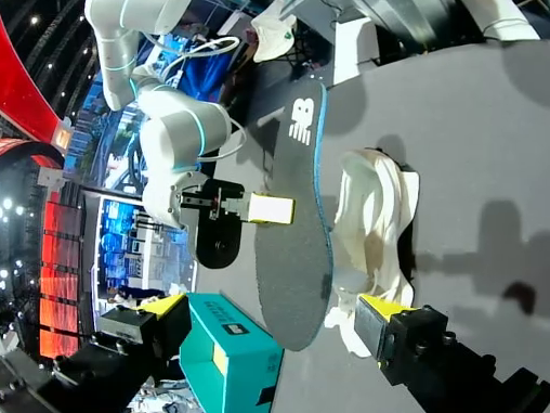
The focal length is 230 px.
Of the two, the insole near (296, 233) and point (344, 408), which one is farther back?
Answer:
Point (344, 408).
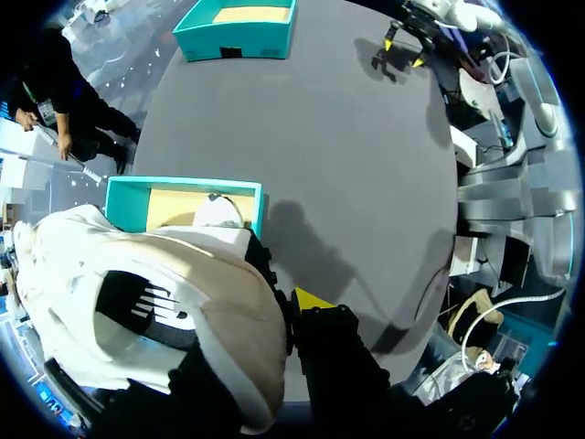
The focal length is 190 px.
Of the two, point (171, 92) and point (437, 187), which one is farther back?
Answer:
Point (437, 187).
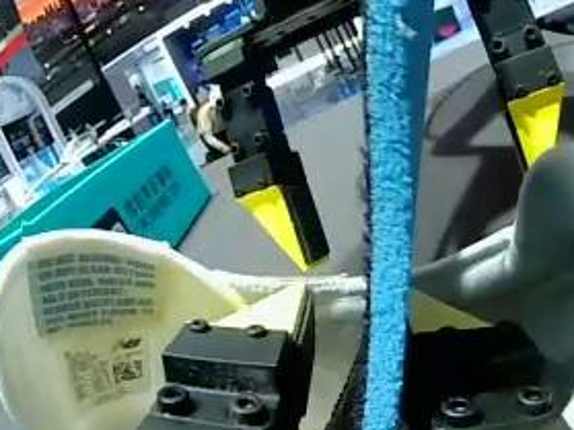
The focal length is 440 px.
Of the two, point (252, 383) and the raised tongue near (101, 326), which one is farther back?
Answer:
The raised tongue near (101, 326).
